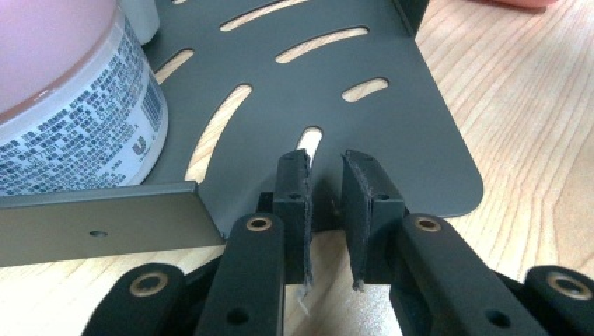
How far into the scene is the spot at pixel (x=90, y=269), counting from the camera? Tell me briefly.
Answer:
Depth: 9.9 cm.
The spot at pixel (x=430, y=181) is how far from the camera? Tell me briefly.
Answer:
Around 11.9 cm.
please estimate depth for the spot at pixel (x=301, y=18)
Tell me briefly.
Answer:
Approximately 17.3 cm.
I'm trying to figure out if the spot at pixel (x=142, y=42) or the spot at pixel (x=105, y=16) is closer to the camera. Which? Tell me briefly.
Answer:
Closer: the spot at pixel (x=105, y=16)
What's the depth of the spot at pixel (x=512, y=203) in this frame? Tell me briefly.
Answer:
11.6 cm.
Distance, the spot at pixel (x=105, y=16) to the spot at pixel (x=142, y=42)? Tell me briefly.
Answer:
Roughly 7.7 cm in a straight line.
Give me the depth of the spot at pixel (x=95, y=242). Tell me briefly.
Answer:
Roughly 9.1 cm.
